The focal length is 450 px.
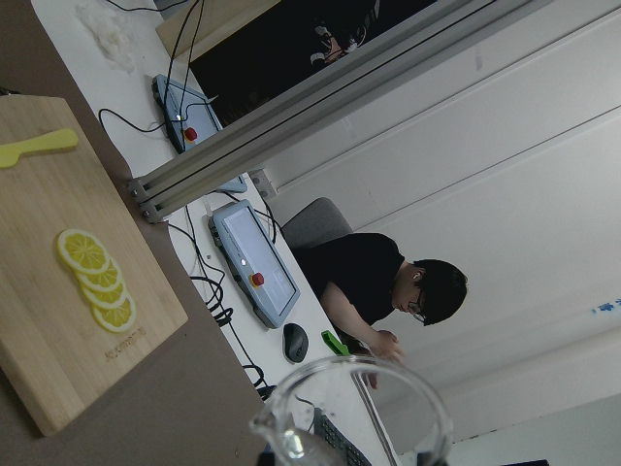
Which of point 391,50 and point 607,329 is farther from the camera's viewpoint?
point 607,329

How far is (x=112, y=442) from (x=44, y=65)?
1.565ft

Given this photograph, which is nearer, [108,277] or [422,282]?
[108,277]

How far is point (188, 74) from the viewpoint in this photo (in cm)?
125.9

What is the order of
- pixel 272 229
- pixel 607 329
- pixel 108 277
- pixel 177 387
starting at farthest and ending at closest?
pixel 607 329 → pixel 272 229 → pixel 177 387 → pixel 108 277

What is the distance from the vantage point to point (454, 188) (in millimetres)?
2410

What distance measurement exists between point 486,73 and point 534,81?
0.232 metres

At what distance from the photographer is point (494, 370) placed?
2.344 m

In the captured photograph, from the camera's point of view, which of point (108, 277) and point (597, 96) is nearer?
point (108, 277)

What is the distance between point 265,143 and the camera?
567 millimetres

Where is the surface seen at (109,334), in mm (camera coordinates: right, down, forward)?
(-213, 108, 472)

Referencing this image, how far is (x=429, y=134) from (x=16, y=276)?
7.286 ft

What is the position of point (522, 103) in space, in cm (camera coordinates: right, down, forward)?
(105.7, -64.3, 224.8)

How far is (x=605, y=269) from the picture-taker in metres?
2.374

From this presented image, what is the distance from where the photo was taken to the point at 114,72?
36.44 inches

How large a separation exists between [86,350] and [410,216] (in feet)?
7.235

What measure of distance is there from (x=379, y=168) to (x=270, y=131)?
77.17 inches

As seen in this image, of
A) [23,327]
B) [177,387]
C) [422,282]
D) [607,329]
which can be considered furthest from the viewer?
[607,329]

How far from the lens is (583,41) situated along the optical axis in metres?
2.137

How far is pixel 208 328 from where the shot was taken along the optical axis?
0.655m

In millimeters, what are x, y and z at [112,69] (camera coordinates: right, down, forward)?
(-411, -334, 923)

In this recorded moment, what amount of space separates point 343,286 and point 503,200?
1284 millimetres

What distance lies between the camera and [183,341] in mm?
598
